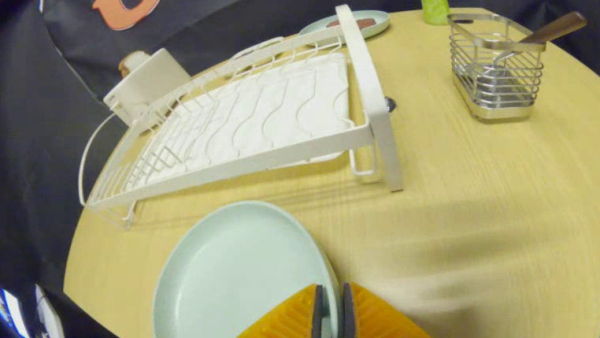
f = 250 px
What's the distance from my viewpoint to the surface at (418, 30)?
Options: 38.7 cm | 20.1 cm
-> 38.7 cm
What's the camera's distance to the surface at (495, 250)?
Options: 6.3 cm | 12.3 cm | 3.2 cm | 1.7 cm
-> 12.3 cm
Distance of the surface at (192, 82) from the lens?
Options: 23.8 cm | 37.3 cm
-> 37.3 cm
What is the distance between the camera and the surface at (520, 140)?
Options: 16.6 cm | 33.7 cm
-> 16.6 cm
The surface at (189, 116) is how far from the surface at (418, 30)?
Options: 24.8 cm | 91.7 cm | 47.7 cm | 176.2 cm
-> 47.7 cm
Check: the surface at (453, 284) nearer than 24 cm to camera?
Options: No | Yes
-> Yes
